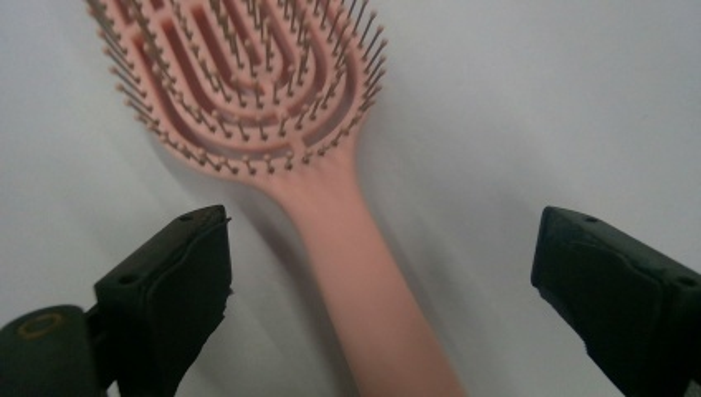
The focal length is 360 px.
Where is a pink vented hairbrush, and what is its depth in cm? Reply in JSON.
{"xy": [248, 75], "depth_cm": 10.1}
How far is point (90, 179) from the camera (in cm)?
11.3
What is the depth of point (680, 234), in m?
0.144
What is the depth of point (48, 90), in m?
0.112
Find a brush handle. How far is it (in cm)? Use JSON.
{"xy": [397, 359], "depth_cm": 9.6}
